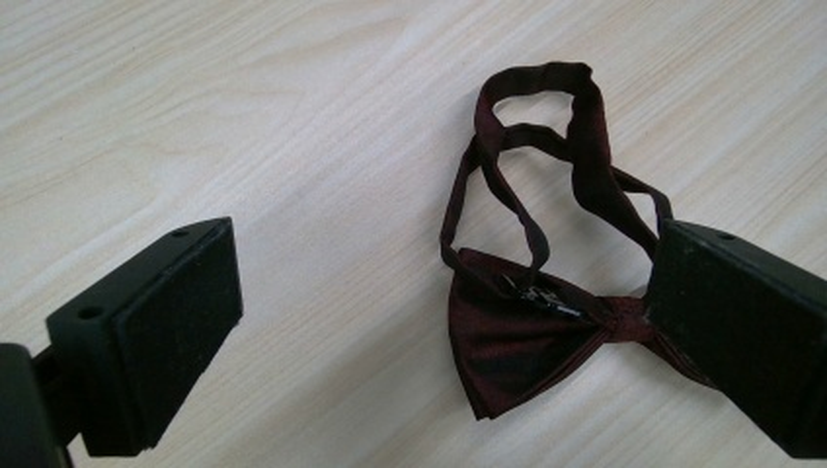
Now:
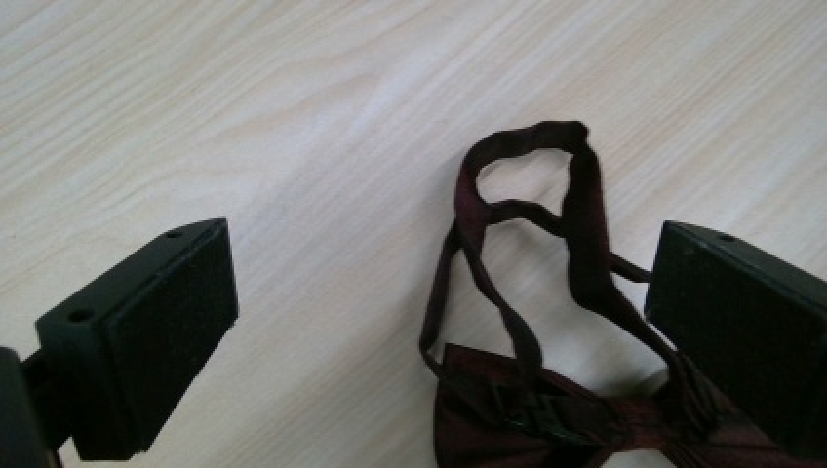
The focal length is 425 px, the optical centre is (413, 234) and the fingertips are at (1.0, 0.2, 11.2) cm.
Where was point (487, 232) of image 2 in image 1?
[500, 156]
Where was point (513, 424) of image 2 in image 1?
[525, 295]
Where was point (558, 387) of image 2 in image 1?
[561, 286]
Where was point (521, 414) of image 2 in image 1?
[531, 291]
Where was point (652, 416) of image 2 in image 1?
[641, 308]
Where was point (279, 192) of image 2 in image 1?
[312, 113]
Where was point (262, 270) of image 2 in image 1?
[292, 179]
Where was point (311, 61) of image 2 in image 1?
[344, 3]
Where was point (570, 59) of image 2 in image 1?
[575, 17]
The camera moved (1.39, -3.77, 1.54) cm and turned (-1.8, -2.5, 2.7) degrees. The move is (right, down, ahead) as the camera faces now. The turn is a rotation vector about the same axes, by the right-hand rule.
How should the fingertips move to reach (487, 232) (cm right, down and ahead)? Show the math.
Same point in image 1: (500, 156)
Lens distortion: small
With the camera's turn undone = (500, 156) rotated by (1.8, 2.5, -2.7) degrees = (516, 137)
Parallax in y = 137 - 232 = -95 px
Pixels from centre = 137 - 234 = -97 px
Depth = (focal length · move down - pixels from centre · move ahead) / parallax = (425 · (-3.77) - (-97) · 1.54) / (-95) = (-1602.25 - (-149.38)) / (-95) = -1452.87 / (-95) = 15.3 cm
Right of the camera = (x - centre x) · depth / focal length = (487 - 413) · 15.3 / 425 = 2.7 cm
Down from the camera = (y - centre y) · depth / focal length = (232 - 234) · 15.3 / 425 = -0.1 cm
From the fingertips = (right, down, depth) - fingertips = (2.7, -0.1, 15.3) - (1.0, 0.2, 11.2) = (1.7, -0.3, 4.1) cm
Between the fingers? no
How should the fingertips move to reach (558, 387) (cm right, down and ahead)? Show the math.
Same point in image 1: (561, 286)
Lens distortion: small
With the camera's turn undone = (561, 286) rotated by (1.8, 2.5, -2.7) degrees = (584, 266)
Parallax in y = 266 - 387 = -121 px
Pixels from centre = 266 - 234 = 32 px
Depth = (focal length · move down - pixels from centre · move ahead) / parallax = (425 · (-3.77) - 32 · 1.54) / (-121) = (-1602.25 - 49.28) / (-121) = -1651.53 / (-121) = 13.6 cm
Right of the camera = (x - centre x) · depth / focal length = (558 - 413) · 13.6 / 425 = 4.6 cm
Down from the camera = (y - centre y) · depth / focal length = (387 - 234) · 13.6 / 425 = 4.9 cm
From the fingertips = (right, down, depth) - fingertips = (4.6, 4.9, 13.6) - (1.0, 0.2, 11.2) = (3.6, 4.7, 2.4) cm
Between the fingers? no
